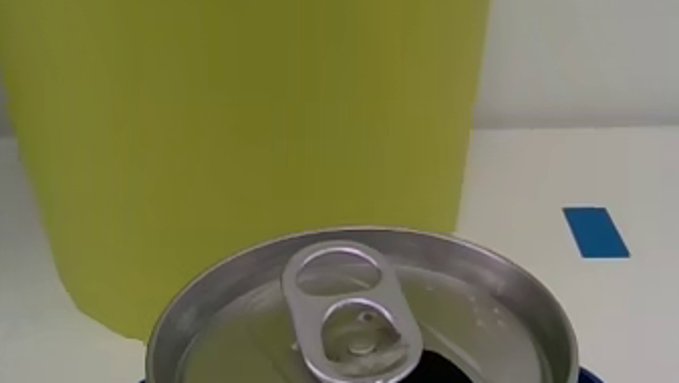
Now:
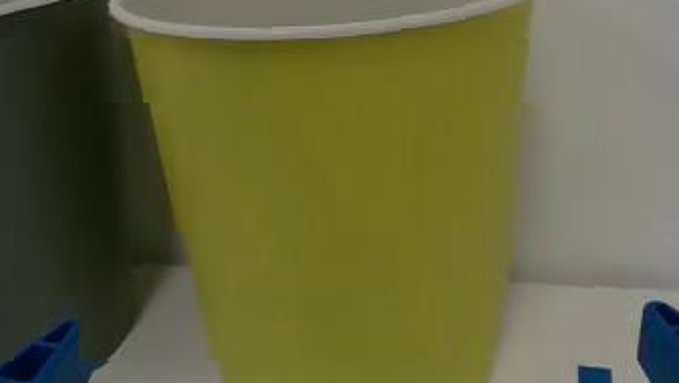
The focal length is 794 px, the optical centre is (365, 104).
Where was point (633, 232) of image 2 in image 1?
[600, 51]
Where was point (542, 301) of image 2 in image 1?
[491, 146]
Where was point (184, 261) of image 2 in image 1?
out of view
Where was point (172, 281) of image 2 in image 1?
out of view
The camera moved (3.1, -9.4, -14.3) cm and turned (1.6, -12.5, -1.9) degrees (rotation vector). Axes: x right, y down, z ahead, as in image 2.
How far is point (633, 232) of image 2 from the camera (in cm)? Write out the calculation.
Same point in image 1: (600, 51)
Lens distortion: small
Corrected for the turn = (600, 51) rotated by (-1.6, 12.5, 1.9) degrees = (806, 81)
Parallax in x = 806 - 633 = 173 px
Pixels from centre = 806 - 365 = 441 px
Depth = (focal length * move right - pixels from centre * move ahead) / parallax = (794 * 3.1 - 441 * (-14.3)) / 173 = (2461.4 - (-6306.3)) / 173 = 8767.7 / 173 = 50.7 cm
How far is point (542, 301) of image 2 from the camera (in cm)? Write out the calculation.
Same point in image 1: (491, 146)
Lens distortion: small
Corrected for the turn = (491, 146) rotated by (-1.6, 12.5, 1.9) degrees = (676, 179)
Parallax in x = 676 - 542 = 134 px
Pixels from centre = 676 - 365 = 311 px
Depth = (focal length * move right - pixels from centre * move ahead) / parallax = (794 * 3.1 - 311 * (-14.3)) / 134 = (2461.4 - (-4447.3)) / 134 = 6908.7 / 134 = 51.6 cm
